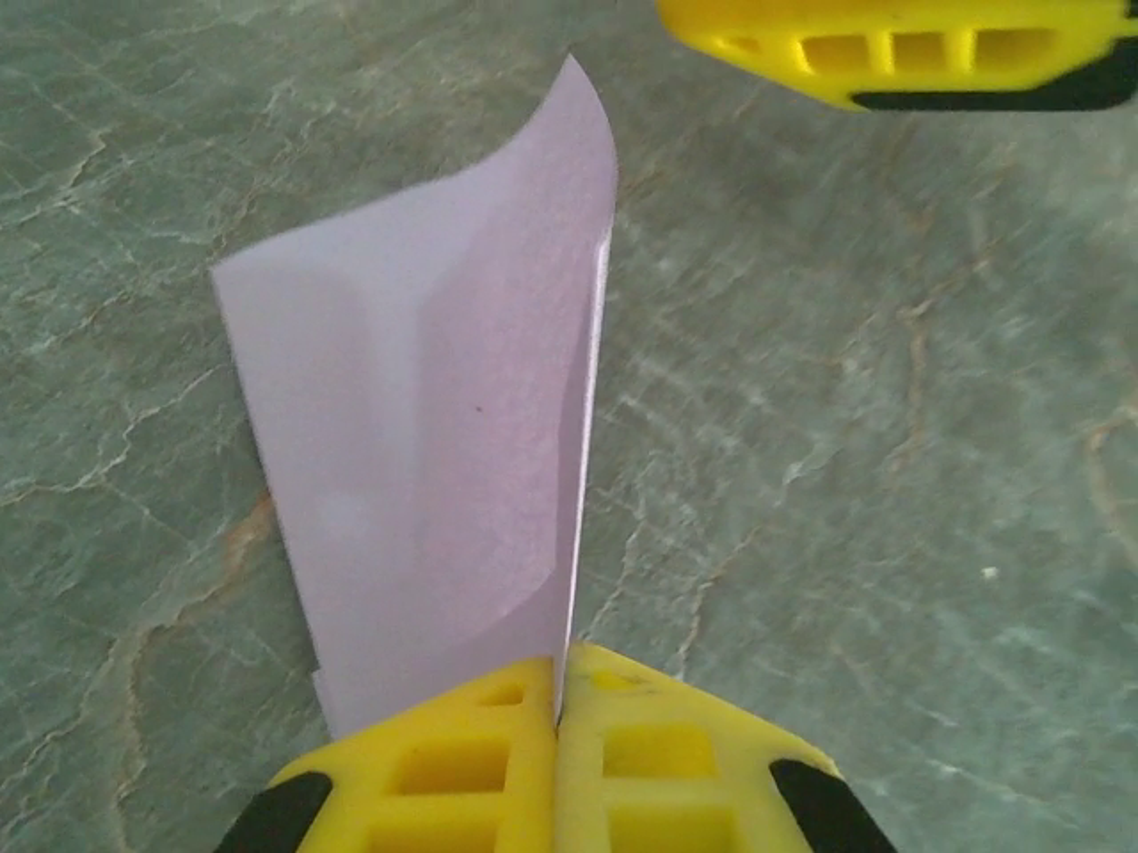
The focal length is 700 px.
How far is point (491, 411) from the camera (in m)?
0.159
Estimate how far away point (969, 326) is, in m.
0.221
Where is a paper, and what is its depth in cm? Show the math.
Location: (416, 329)
Edge pixels: (260, 448), (594, 363)
Span in pixels = sqrt((594 - 260)**2 + (448 - 363)**2) = 345 px
Physical span ~ 7.7 cm
Depth = focal length * physical span / span in pixels = 700 * 7.7 / 345 = 15.6 cm
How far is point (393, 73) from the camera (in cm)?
20.6
